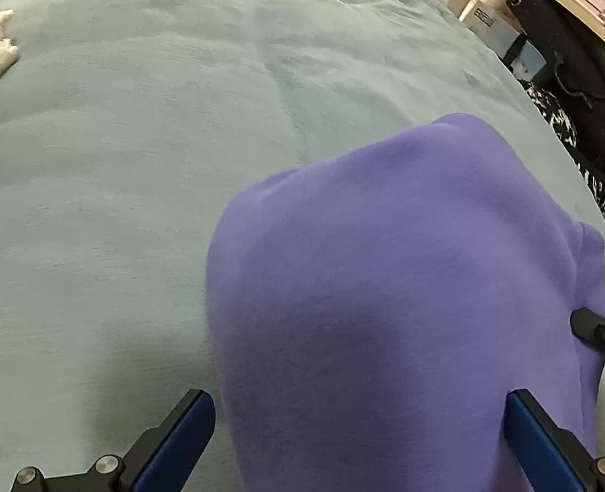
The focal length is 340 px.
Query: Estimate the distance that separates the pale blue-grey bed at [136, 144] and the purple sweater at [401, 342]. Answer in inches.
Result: 8.2 inches
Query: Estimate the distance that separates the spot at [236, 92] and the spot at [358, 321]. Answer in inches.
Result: 8.9 inches
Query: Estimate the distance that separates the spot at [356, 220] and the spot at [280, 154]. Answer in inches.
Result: 5.1 inches
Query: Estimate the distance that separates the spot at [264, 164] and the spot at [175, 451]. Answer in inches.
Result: 7.3 inches
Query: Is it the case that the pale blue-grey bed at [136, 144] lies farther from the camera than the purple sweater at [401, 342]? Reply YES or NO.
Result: YES
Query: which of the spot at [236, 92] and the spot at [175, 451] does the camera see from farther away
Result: the spot at [236, 92]
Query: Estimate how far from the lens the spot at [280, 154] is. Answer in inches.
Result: 9.3 inches
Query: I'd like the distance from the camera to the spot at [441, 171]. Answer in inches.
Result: 5.2 inches
